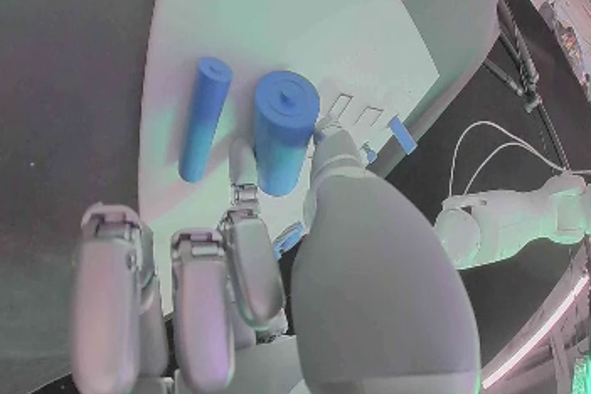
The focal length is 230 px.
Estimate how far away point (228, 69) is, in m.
0.08
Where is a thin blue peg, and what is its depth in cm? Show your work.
Pixel: (204, 117)
Edges: (188, 180), (218, 59)
Size in the image = sqrt((218 - 188)^2 + (180 - 59)^2) = 125 px
Physical size ≈ 4.8 cm
Distance = focal length * physical size / size in the image = 230 * 4.8 / 125 = 8.8 cm
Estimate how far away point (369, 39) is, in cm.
13.3
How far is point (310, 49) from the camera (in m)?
0.11
